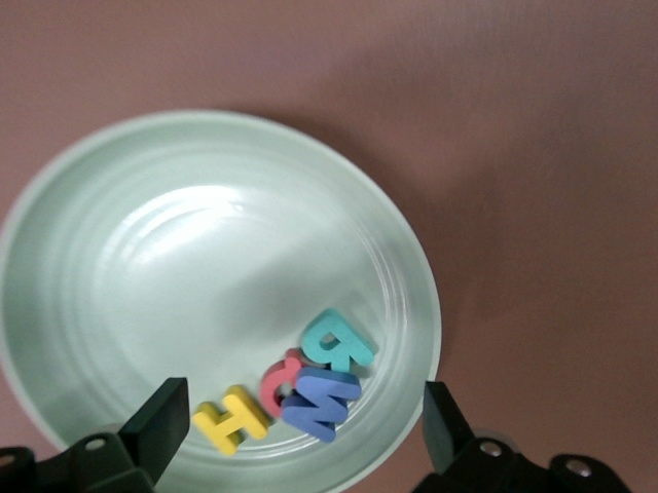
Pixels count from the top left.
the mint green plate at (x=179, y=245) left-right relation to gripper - left
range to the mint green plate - 190 millimetres
